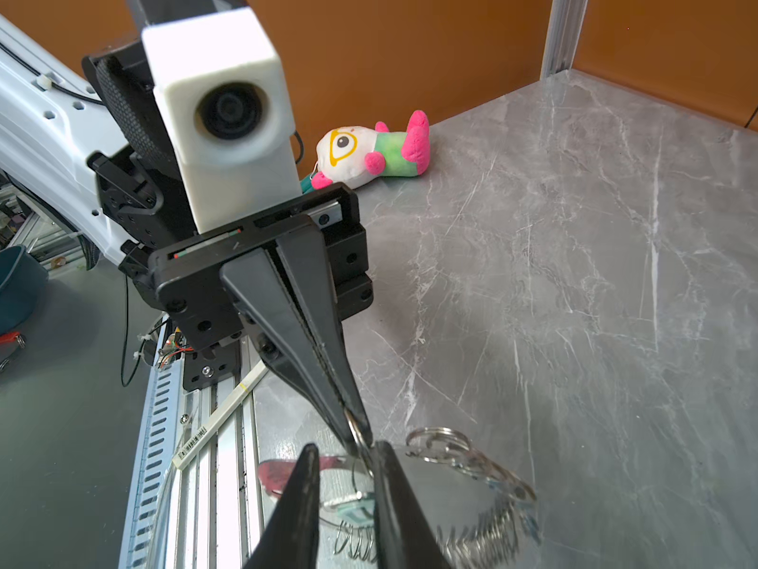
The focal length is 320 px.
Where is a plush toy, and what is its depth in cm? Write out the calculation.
Pixel: (361, 152)
Edge pixels: (317, 162), (429, 140)
Apparent span = √((429 − 317)² + (162 − 140)²) = 114 px
Physical span ≈ 17.8 cm
Depth = focal length × physical span ÷ apparent span = 320 × 17.8 ÷ 114 = 50.0 cm
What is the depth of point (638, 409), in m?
0.262
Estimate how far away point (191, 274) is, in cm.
12.6
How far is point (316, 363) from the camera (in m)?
0.112
